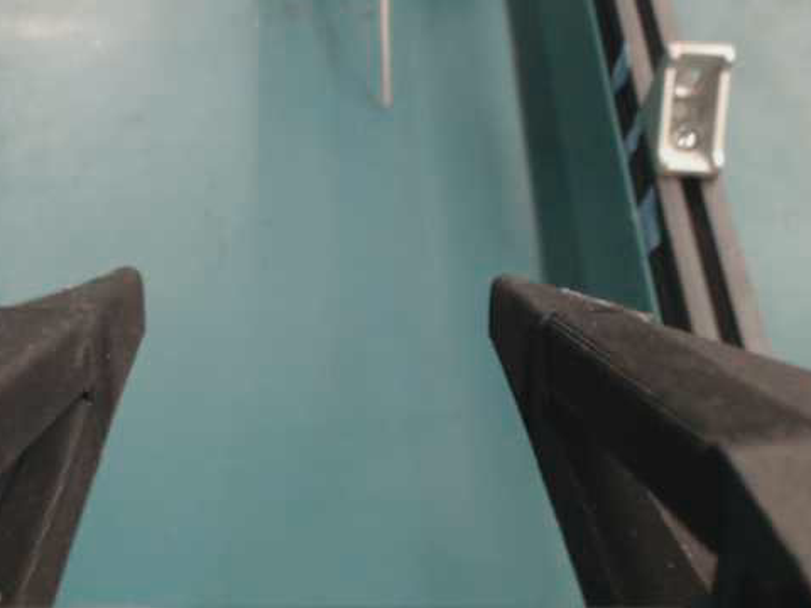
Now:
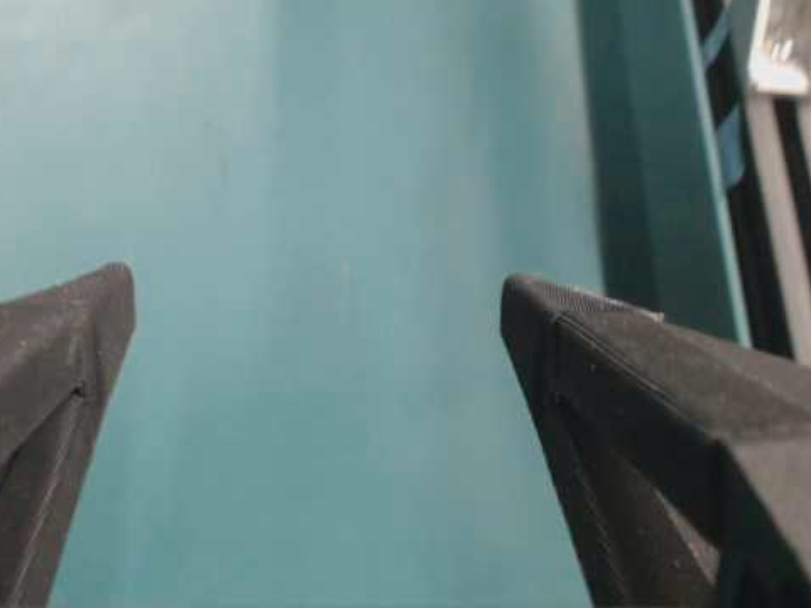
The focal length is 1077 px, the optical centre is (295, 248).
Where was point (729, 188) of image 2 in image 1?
[649, 252]
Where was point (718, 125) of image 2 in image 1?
[640, 204]
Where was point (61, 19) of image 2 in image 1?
[82, 133]
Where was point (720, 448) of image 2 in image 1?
on the gripper
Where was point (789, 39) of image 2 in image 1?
[692, 131]
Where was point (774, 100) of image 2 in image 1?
[682, 179]
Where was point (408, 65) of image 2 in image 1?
[378, 165]
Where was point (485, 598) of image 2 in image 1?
[454, 604]
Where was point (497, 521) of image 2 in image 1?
[463, 539]
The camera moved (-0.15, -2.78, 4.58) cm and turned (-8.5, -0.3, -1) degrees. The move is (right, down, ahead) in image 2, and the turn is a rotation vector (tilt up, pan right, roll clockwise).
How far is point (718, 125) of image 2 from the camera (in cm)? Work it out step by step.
Same point in image 1: (640, 204)
Lens distortion: small
With the camera's turn undone = (640, 204) rotated by (8.5, 0.3, 1) degrees = (654, 48)
Disparity in y = 48 − 125 = -77 px
Pixels from centre = 48 − 248 = -200 px
Depth = (focal length × move down − pixels from centre × move ahead) / disparity = (1077 × (-2.78) − (-200) × 4.58) / (-77) = (-2994.06 − (-916)) / (-77) = -2078.06 / (-77) = 27.0 cm
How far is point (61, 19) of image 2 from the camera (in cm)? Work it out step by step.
Same point in image 1: (82, 133)
Lens distortion: small
With the camera's turn undone = (82, 133) rotated by (8.5, 0.3, 1) degrees = (86, -36)
Disparity in y = -36 − 19 = -55 px
Pixels from centre = -36 − 248 = -284 px
Depth = (focal length × move down − pixels from centre × move ahead) / disparity = (1077 × (-2.78) − (-284) × 4.58) / (-55) = (-2994.06 − (-1300.72)) / (-55) = -1693.34 / (-55) = 30.8 cm
